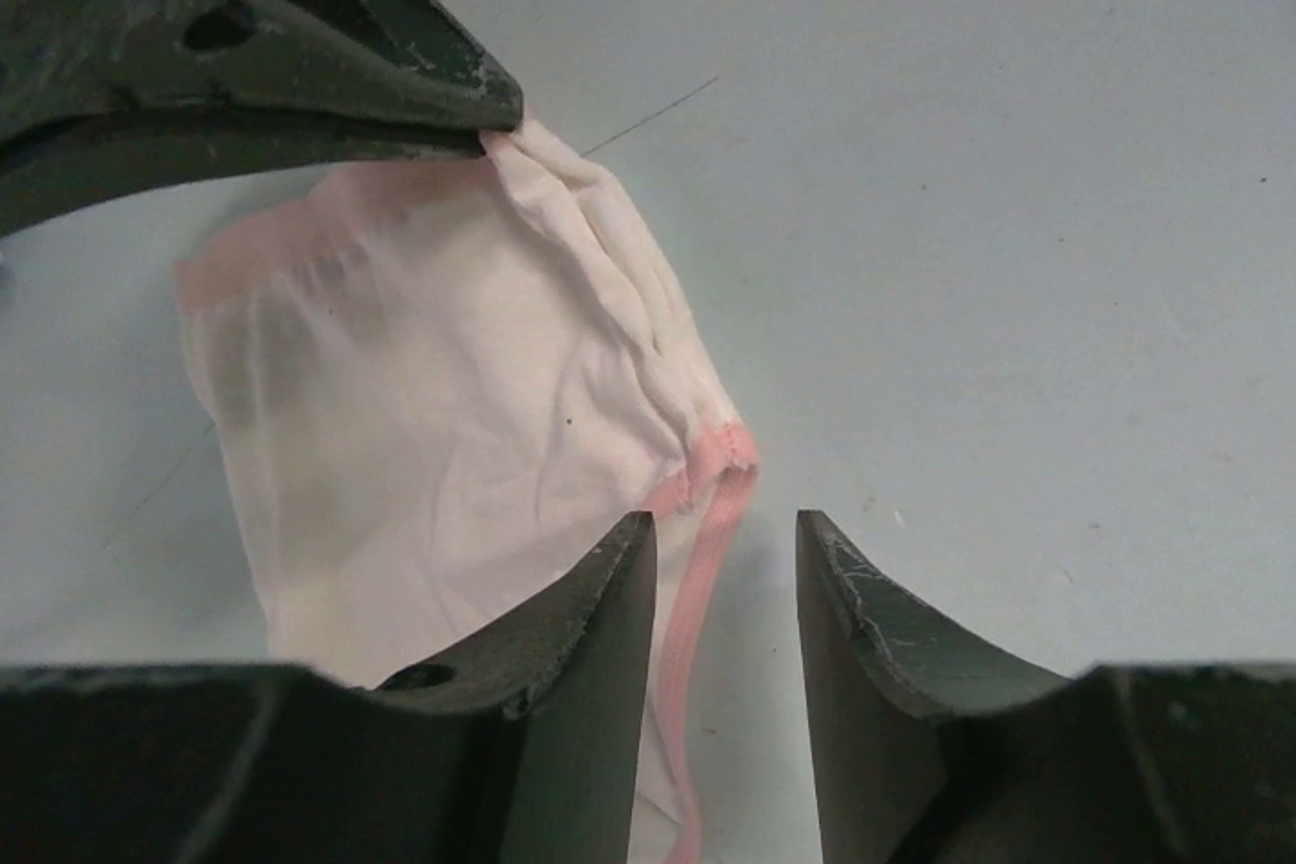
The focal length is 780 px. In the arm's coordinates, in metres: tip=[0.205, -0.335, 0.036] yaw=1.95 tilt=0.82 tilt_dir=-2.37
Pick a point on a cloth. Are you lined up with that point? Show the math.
Cloth: pixel (463, 395)
Where the gripper would land if lowered straight down: (766, 505)
Offset right in the picture ~ -0.072 m
Offset up in the picture ~ 0.023 m
Picture right, in the arm's axes = (cos(yaw), sin(yaw)) = (cos(1.95), sin(1.95)) = (-0.370, 0.929)
Picture up, in the arm's axes = (-sin(yaw), cos(yaw)) = (-0.929, -0.370)
Move = offset right * picture right + offset up * picture up = -0.072 * (-0.370, 0.929) + 0.023 * (-0.929, -0.370) = (0.005, -0.075) m
New position = tip + move = (0.205, -0.335) + (0.005, -0.075) = (0.210, -0.410) m
Distance to move = sqrt(0.005**2 + (-0.075)**2) = 0.075 m
Lined up (within 0.02 m)? 0.075 >= 0.02, so no
